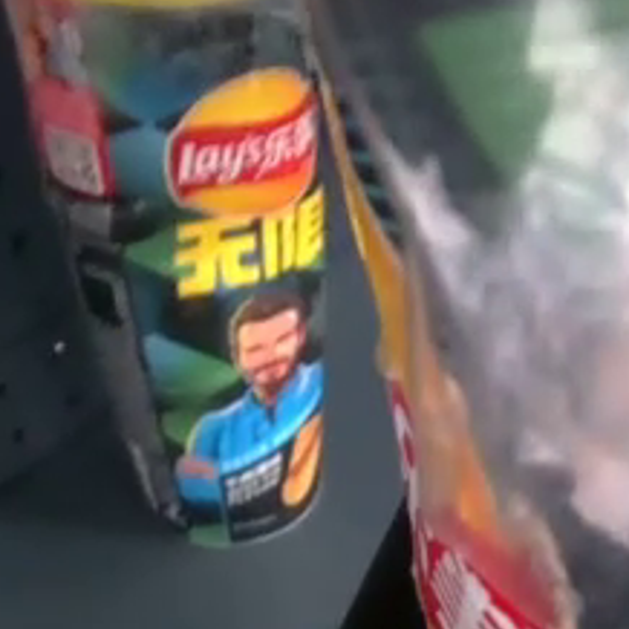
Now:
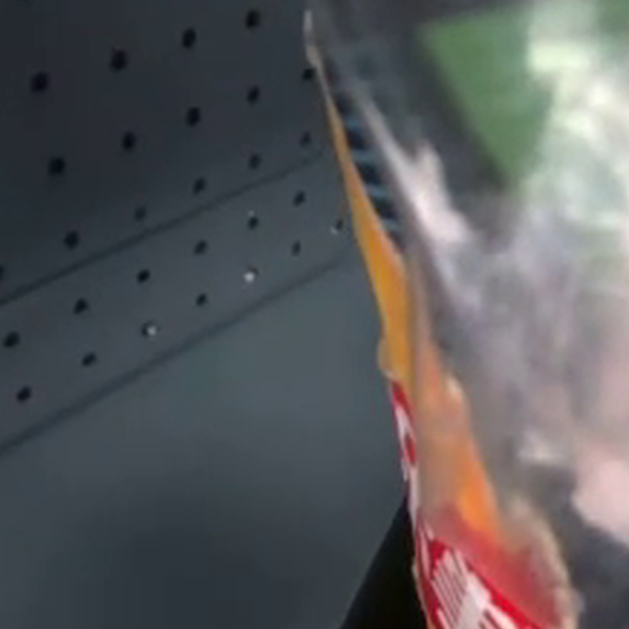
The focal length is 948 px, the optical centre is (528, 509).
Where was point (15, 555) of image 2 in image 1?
out of view
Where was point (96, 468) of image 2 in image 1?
[35, 534]
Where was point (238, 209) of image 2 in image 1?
hidden
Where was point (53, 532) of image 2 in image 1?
out of view
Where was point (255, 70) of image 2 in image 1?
hidden
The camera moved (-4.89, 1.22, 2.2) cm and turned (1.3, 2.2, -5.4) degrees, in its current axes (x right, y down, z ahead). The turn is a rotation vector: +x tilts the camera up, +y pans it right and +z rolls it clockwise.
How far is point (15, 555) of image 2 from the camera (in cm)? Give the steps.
Match in image 1: out of view, so can't triangulate
Depth by eye ≈ 28.6 cm
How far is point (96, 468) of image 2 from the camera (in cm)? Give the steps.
Match in image 1: (35, 534)
Lens distortion: small
With the camera's turn undone = (35, 534) rotated by (-1.3, -2.2, 5.4) degrees = (-14, 507)
Disparity in x = -14 - 96 = -110 px
Pixels from centre = -14 - 528 = -542 px
Depth = (focal length * move right - pixels from centre * move ahead) / disparity = (948 * (-4.89) - (-542) * 2.2) / (-110) = (-4635.72 - (-1192.4)) / (-110) = -3443.32 / (-110) = 31.3 cm
